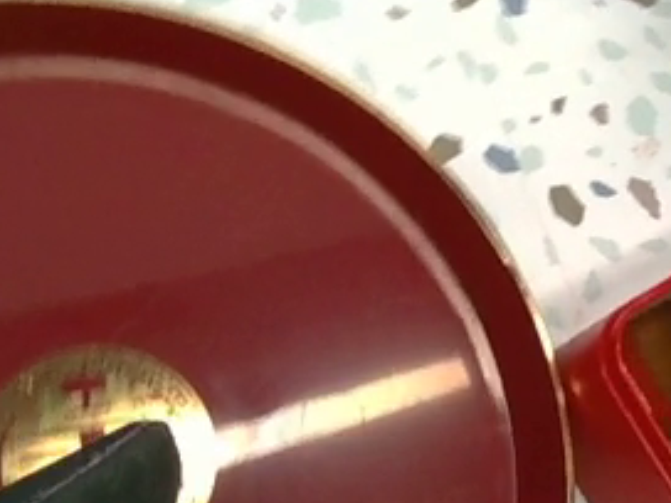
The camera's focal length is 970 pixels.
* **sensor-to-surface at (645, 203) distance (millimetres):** 403
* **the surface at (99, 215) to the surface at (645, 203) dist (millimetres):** 220
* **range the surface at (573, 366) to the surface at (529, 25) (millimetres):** 170
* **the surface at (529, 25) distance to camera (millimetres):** 422
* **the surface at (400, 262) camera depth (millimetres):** 357
